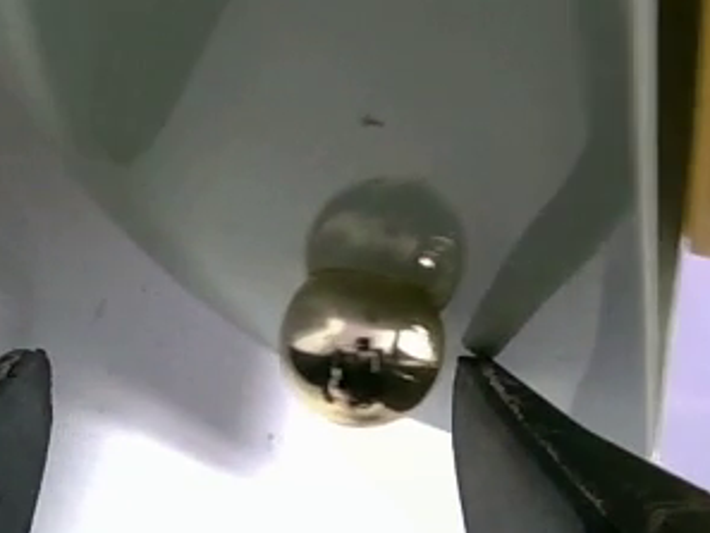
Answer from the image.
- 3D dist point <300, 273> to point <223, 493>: 4 inches
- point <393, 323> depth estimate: 5 inches
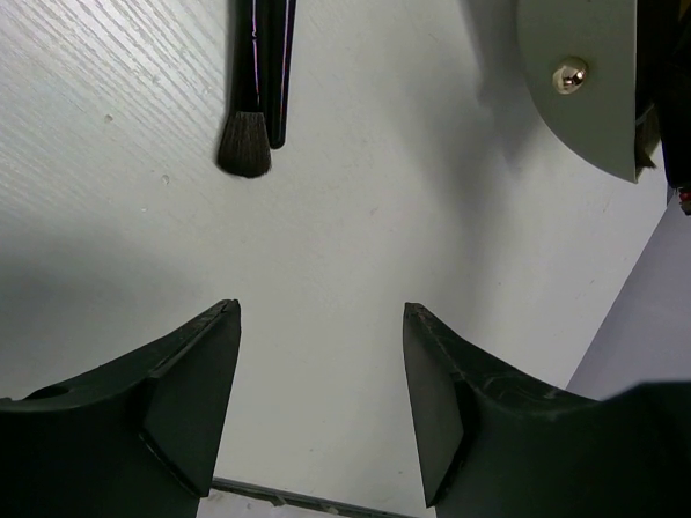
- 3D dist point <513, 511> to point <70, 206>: 8 inches
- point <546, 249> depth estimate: 21 inches
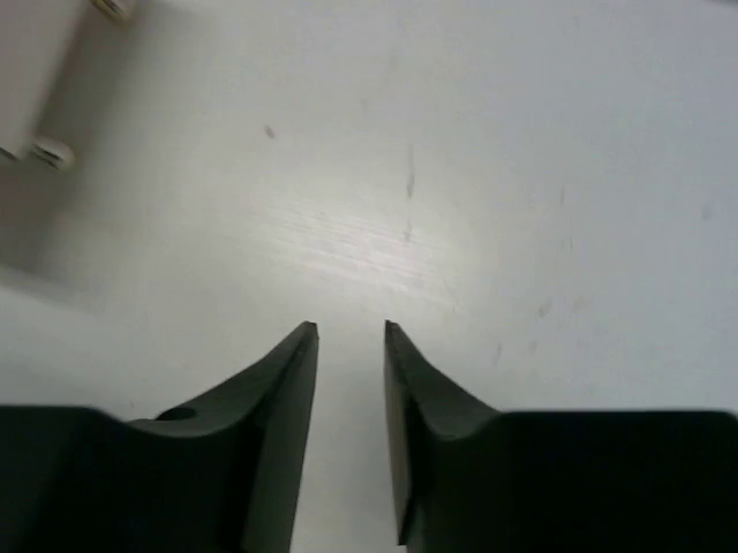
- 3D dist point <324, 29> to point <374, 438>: 12 inches
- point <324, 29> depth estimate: 13 inches
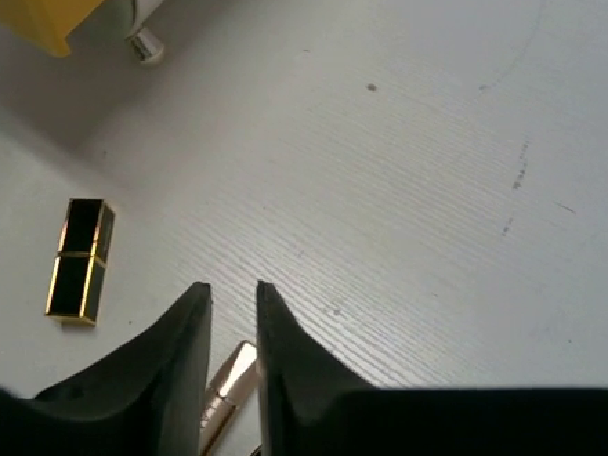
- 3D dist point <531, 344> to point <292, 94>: 8 inches
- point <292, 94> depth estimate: 15 inches
